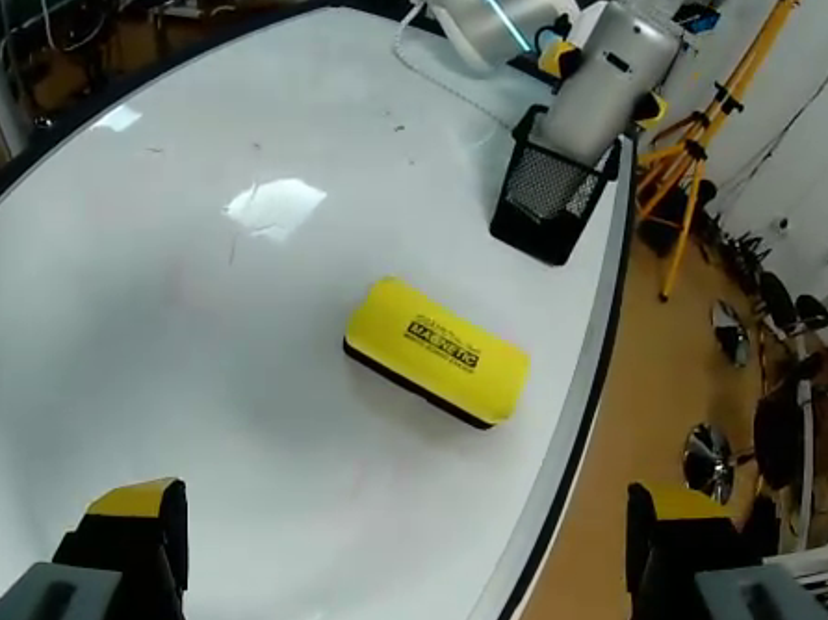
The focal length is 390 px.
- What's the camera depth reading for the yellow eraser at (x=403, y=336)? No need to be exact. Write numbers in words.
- Twenty-three centimetres.
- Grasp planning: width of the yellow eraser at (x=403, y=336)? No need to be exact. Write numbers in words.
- Five centimetres.
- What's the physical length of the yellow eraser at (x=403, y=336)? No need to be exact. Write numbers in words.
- Eleven centimetres.
